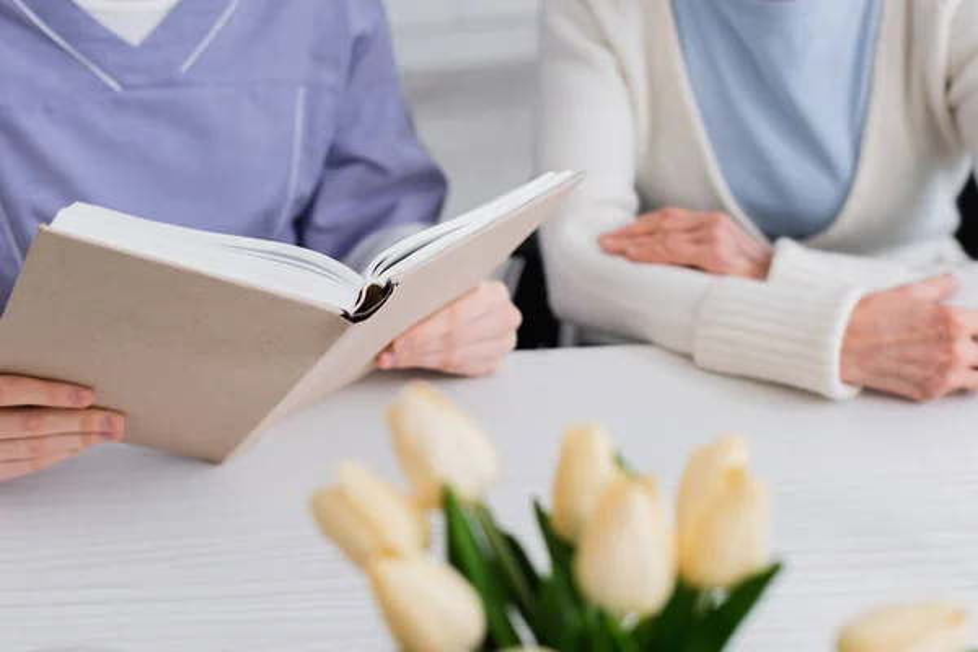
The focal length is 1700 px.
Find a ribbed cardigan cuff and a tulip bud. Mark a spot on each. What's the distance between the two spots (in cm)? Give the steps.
Ribbed cardigan cuff: pixel (776, 333), depth ≈ 118.5 cm
Tulip bud: pixel (628, 550), depth ≈ 65.0 cm
Gap in the image plane ≈ 16.8 cm
Depth gap = 118.5 - 65.0 = 53.5 cm
Distance = sqrt(gap in the image plane^2 + depth gap^2) = sqrt(16.8^2 + 53.5^2) = 56.1 cm
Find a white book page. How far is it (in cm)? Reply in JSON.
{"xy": [220, 256], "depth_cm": 89.0}
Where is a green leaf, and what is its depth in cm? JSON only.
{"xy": [478, 571], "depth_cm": 68.2}
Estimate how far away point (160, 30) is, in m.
1.200
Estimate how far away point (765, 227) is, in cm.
144.1
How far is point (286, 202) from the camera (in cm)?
131.9
